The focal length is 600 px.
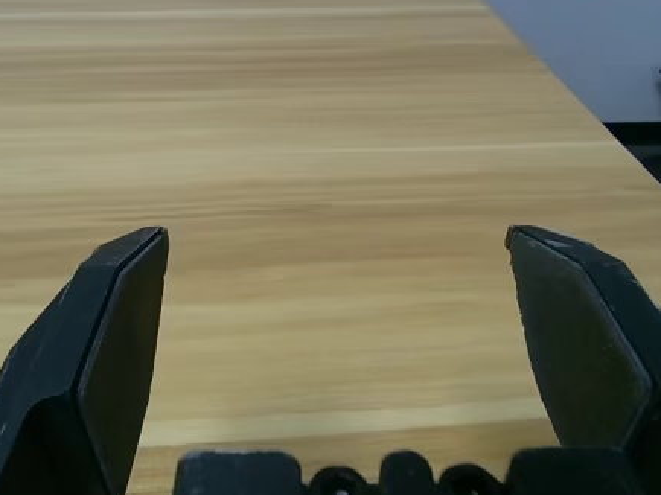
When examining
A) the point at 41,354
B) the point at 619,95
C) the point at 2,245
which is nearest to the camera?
the point at 41,354

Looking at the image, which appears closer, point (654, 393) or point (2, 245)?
point (654, 393)

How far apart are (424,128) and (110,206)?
183 millimetres

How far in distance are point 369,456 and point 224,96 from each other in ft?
0.815

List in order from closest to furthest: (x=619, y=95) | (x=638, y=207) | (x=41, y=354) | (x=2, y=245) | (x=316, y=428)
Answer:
(x=41, y=354) → (x=316, y=428) → (x=2, y=245) → (x=638, y=207) → (x=619, y=95)

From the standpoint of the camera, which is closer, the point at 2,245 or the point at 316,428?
the point at 316,428

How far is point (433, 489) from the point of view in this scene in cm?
6.2

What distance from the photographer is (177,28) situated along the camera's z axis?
0.444 meters

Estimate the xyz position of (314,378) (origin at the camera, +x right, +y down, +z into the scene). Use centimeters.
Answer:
(-0.6, 4.5, 21.0)

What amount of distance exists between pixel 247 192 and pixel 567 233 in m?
0.150

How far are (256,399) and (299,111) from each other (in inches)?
8.00

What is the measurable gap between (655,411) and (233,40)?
40.7 centimetres

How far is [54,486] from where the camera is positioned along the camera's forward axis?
7.9 centimetres

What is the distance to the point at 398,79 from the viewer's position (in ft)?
1.313

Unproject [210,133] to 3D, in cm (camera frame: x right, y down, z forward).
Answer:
(-6.7, -6.4, 32.9)

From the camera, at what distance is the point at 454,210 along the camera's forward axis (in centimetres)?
29.2

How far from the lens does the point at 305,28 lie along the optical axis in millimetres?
460

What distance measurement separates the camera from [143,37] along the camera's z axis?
427 mm

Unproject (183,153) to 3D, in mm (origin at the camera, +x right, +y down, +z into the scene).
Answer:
(-78, -50, 312)

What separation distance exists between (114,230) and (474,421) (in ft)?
0.545

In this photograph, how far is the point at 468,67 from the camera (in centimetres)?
42.2

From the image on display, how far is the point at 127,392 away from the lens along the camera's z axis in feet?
0.313
